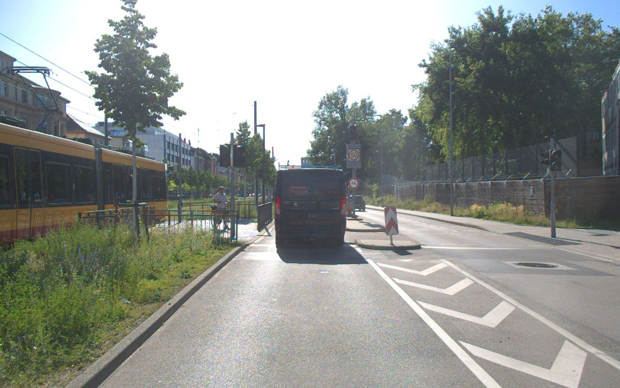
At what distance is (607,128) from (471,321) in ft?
130

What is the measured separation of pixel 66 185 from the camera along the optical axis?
1723 centimetres

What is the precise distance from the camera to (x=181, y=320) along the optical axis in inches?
252

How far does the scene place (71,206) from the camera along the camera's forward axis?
17660 mm

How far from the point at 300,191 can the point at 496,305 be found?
7819 millimetres

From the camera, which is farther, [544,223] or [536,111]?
[536,111]

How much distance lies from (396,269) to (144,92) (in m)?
7.30

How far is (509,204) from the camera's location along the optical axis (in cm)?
2935

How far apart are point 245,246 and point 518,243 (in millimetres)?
8875

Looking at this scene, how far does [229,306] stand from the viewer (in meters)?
7.19

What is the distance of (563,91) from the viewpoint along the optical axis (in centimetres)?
4327

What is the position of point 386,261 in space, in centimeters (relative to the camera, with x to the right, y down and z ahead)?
(174, 146, 1228)

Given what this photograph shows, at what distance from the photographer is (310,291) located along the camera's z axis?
27.7ft

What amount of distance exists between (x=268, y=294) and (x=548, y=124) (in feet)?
132

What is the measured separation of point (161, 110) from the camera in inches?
558

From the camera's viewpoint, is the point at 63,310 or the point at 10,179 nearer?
the point at 63,310

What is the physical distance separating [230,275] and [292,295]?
85.7 inches

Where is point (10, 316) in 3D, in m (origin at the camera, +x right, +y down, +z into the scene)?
(-3.04, 1.18, 5.51)

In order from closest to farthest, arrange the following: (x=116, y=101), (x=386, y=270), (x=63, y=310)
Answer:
1. (x=63, y=310)
2. (x=386, y=270)
3. (x=116, y=101)

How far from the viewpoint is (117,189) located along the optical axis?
22.8 metres

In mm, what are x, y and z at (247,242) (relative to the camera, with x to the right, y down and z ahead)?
(-1776, 1323, 15312)

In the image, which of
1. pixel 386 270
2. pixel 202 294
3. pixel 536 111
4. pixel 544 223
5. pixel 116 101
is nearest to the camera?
pixel 202 294

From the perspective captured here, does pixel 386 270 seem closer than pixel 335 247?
Yes
